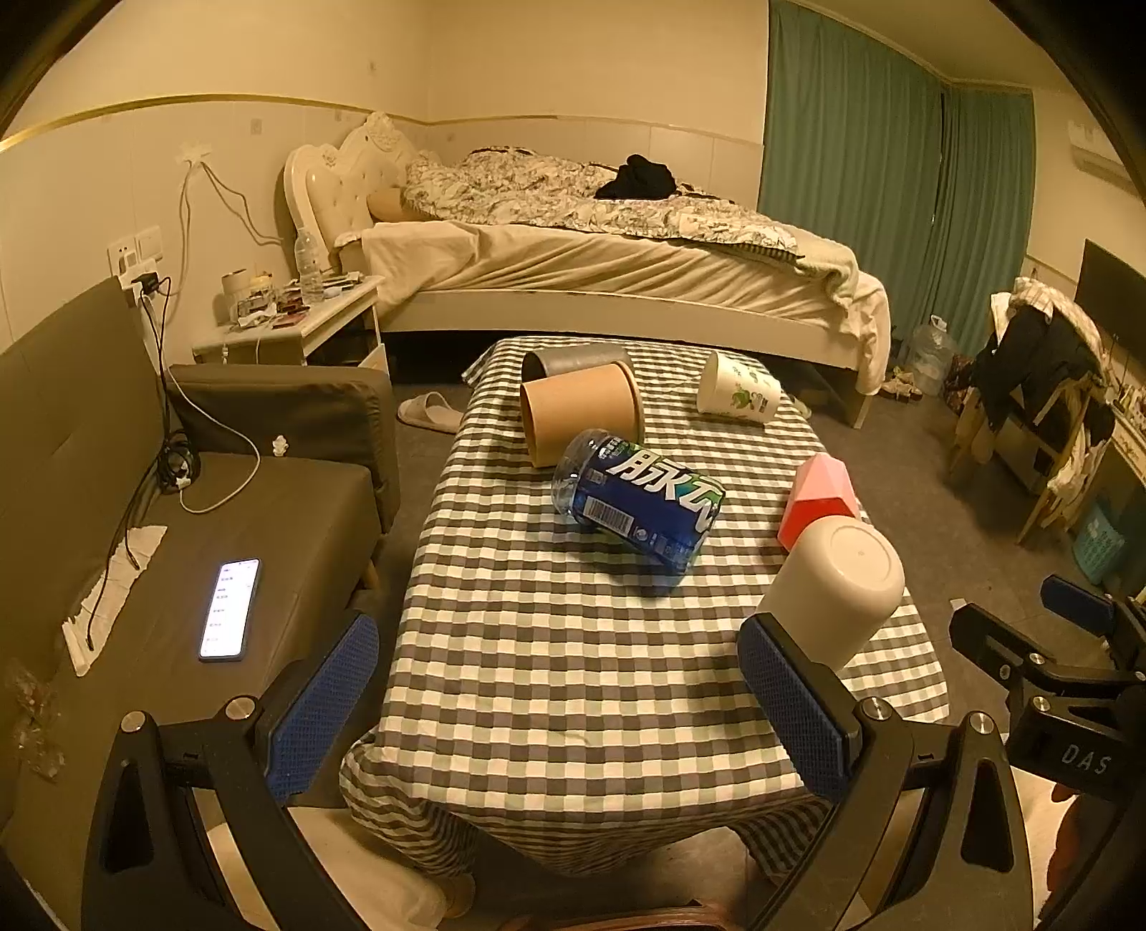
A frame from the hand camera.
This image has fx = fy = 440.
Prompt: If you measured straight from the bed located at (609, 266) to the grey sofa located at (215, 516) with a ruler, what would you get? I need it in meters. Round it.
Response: 1.18 meters

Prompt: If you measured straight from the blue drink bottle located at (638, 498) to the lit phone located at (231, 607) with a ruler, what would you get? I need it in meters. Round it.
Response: 0.53 meters

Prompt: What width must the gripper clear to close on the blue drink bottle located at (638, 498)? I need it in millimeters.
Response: 60 millimeters

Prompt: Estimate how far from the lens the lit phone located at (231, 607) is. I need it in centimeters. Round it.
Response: 45 centimeters

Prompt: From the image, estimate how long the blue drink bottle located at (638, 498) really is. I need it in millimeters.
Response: 107 millimeters

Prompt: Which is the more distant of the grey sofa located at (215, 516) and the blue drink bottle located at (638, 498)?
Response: The grey sofa

